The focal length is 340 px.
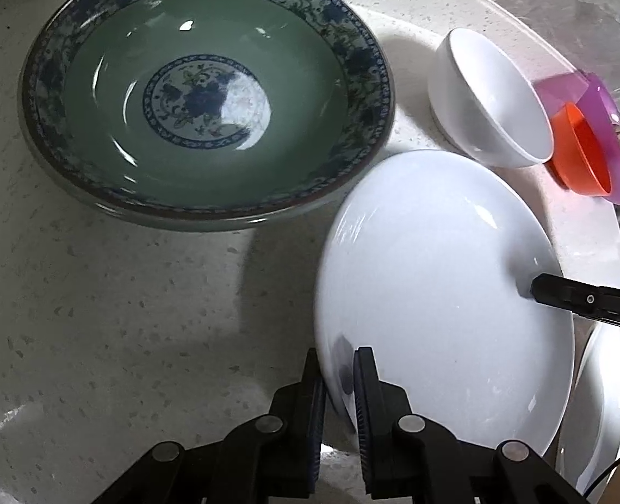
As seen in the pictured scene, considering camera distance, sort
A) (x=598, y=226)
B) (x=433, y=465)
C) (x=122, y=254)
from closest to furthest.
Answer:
(x=433, y=465) < (x=122, y=254) < (x=598, y=226)

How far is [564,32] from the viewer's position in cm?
27.0

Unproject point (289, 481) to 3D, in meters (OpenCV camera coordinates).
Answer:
(-0.006, 0.052, 0.063)

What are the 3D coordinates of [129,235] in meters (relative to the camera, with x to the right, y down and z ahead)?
(-0.097, -0.010, 0.162)

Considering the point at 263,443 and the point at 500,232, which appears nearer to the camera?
the point at 263,443

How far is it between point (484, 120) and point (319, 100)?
0.11m

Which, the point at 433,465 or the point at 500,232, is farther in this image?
the point at 500,232

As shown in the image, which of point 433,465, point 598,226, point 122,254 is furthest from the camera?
point 598,226

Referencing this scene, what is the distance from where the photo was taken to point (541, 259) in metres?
0.19

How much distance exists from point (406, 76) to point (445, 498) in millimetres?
301

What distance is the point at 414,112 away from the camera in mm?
249

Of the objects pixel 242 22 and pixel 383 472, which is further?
pixel 242 22

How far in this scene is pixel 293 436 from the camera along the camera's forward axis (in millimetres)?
76

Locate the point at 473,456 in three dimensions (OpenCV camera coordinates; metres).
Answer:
(0.039, 0.049, 0.063)

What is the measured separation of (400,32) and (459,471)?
35.3 centimetres

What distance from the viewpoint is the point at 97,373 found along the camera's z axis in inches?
5.39

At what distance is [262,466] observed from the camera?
66mm

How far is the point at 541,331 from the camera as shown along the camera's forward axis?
18.2 cm

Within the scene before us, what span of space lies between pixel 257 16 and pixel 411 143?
0.15m

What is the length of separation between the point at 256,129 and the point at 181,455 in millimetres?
168

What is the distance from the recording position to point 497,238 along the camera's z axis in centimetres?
19.5

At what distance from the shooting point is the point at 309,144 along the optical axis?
0.18 meters

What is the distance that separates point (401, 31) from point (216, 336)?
32.0 cm
